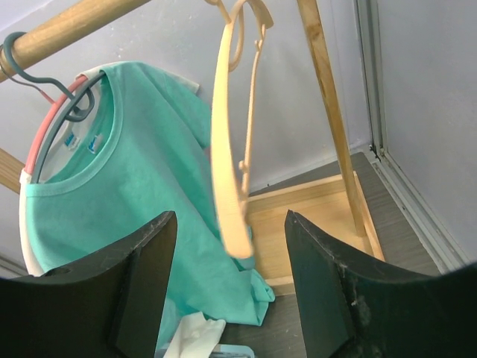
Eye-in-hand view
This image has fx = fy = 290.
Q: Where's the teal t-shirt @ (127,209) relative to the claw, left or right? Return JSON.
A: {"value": "left"}
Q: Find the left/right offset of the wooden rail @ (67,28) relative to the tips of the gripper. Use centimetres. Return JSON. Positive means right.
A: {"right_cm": -17}
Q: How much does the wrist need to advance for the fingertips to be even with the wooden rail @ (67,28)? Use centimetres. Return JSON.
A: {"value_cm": 23}
